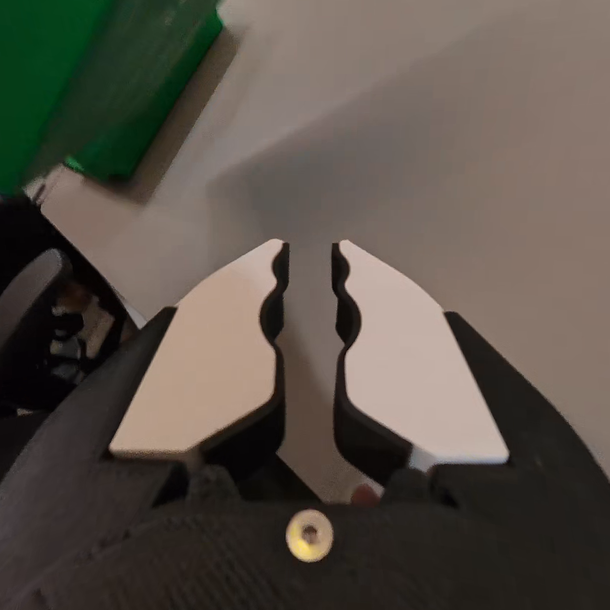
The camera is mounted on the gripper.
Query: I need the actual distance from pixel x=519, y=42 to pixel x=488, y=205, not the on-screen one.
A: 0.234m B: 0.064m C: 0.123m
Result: C
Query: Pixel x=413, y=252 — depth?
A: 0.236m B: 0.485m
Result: A
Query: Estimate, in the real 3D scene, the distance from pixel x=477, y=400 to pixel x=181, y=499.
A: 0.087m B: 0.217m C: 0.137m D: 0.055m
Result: D
